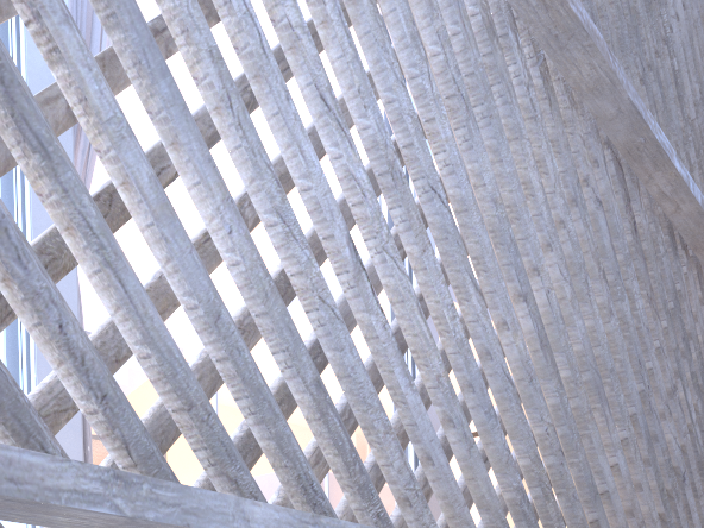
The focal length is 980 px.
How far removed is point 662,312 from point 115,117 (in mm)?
1494

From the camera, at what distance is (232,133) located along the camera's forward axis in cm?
98

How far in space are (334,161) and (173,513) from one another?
565 millimetres

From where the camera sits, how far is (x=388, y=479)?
108cm

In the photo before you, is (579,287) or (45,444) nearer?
(45,444)

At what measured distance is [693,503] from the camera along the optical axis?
2056 millimetres

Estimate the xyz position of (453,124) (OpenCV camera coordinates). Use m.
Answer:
(0.13, -0.16, 1.42)

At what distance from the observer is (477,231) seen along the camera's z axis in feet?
4.52

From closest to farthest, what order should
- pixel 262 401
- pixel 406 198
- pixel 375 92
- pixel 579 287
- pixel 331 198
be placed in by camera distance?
pixel 262 401 < pixel 331 198 < pixel 406 198 < pixel 375 92 < pixel 579 287

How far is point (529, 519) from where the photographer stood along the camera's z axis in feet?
4.38

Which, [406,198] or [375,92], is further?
[375,92]

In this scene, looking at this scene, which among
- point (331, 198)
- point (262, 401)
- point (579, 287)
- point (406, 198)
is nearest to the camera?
point (262, 401)

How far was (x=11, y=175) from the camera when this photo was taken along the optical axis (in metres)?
3.26

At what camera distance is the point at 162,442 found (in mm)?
857

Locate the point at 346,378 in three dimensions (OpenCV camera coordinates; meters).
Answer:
(-0.01, 0.11, 1.04)

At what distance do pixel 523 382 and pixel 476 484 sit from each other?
24 cm

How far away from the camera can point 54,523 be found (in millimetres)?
621

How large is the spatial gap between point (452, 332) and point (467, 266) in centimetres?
10

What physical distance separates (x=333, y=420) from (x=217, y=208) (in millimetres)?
216

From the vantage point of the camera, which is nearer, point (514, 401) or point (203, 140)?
point (203, 140)

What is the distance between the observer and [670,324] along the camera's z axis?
82.6 inches

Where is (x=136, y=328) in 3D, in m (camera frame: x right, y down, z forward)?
(-0.17, 0.05, 0.80)

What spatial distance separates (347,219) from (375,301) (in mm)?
138
